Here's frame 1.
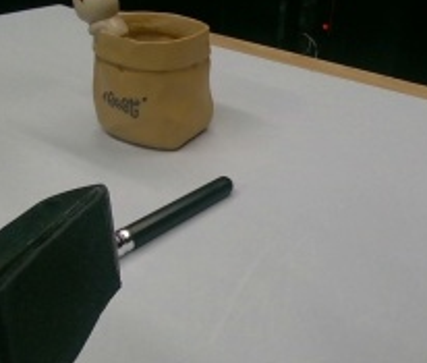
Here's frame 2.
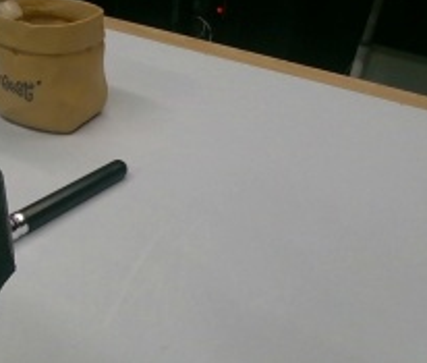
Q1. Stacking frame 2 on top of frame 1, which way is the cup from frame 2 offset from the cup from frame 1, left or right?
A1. left

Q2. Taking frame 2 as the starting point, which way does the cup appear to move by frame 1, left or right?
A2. right

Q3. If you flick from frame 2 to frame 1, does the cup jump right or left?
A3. right

